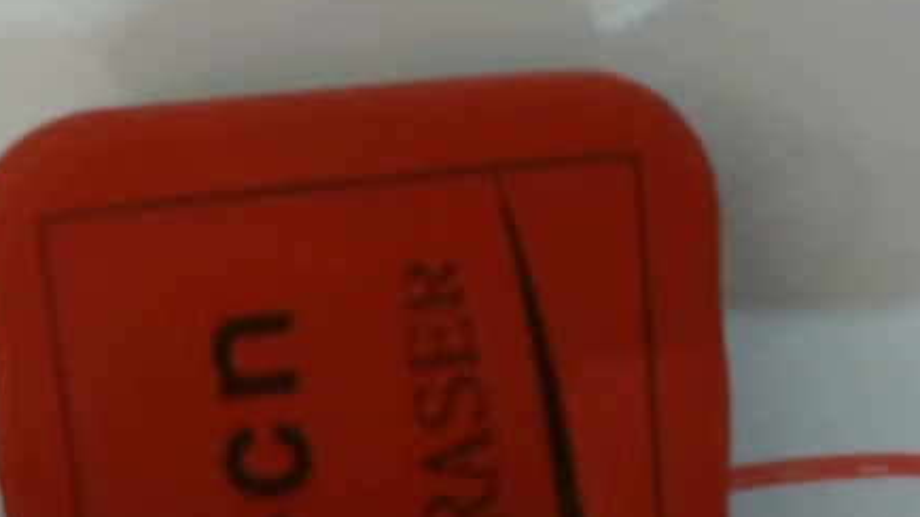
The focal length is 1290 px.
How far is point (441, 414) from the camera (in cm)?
9.5
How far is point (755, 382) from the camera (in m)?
0.117
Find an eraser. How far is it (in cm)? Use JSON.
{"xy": [346, 473], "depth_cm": 9.5}
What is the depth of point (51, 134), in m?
0.093
